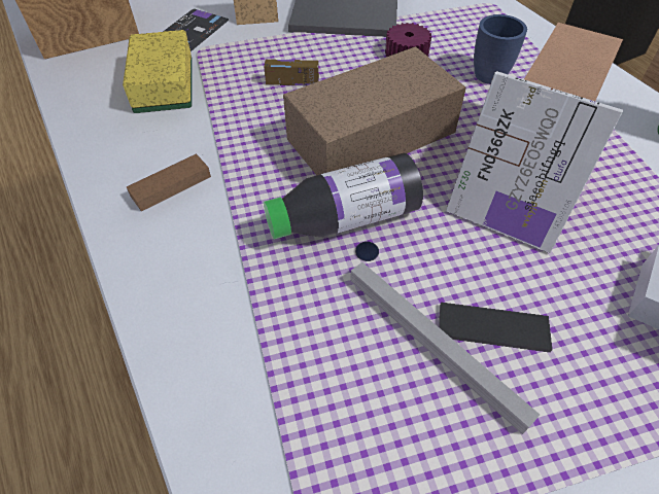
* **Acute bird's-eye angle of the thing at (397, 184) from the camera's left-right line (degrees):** 20°
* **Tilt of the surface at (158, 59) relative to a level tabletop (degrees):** 0°
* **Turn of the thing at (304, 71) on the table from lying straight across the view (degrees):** 3°
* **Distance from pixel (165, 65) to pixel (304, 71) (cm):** 13.6cm
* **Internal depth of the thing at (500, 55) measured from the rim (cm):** 4.7cm
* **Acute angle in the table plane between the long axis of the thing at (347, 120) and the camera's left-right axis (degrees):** 31°
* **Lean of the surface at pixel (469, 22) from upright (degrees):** 90°
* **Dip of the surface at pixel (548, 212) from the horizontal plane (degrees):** 69°
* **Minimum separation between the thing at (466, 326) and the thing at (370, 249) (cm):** 6.1cm
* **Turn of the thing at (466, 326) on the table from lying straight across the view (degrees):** 9°
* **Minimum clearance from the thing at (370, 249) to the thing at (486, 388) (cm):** 1.1cm
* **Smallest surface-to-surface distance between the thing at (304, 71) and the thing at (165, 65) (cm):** 7.6cm
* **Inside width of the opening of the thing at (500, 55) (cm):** 3.9cm
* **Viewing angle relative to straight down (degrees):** 37°
